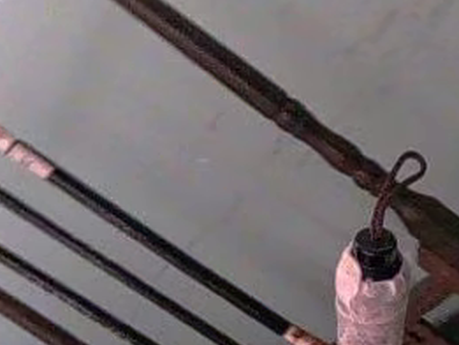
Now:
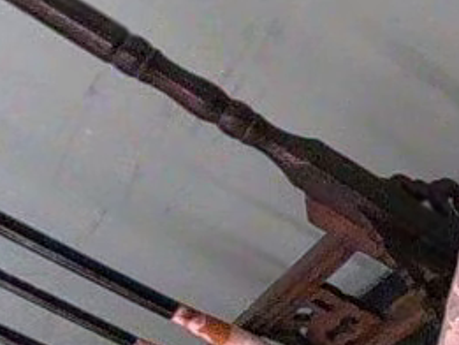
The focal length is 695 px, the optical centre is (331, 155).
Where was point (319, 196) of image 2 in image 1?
[430, 245]
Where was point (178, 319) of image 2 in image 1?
[289, 337]
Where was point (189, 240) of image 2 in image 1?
[277, 263]
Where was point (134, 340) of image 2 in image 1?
out of view
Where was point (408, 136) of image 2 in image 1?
out of view
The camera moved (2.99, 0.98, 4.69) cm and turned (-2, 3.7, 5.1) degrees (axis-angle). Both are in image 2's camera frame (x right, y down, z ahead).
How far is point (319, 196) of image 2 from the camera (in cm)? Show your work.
In image 1: (430, 245)
Lens distortion: small
Without the rotation = (430, 245) rotated by (2, -3.7, -5.1) degrees = (391, 213)
Parallax in x = 391 - 319 = 72 px
Pixels from centre = 391 - 331 = 60 px
Depth = (focal length · move right - pixels from centre · move ahead) / parallax = (695 · 2.99 - 60 · 4.69) / 72 = (2078.05 - 281.4) / 72 = 1796.65 / 72 = 25.0 cm
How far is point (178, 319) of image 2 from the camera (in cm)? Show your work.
In image 1: (289, 337)
Lens distortion: small
Without the rotation = (289, 337) rotated by (2, -3.7, -5.1) degrees = (260, 317)
Parallax in x = 260 - 178 = 82 px
Pixels from centre = 260 - 331 = -71 px
Depth = (focal length · move right - pixels from centre · move ahead) / parallax = (695 · 2.99 - (-71) · 4.69) / 82 = (2078.05 - (-332.99)) / 82 = 2411.04 / 82 = 29.4 cm
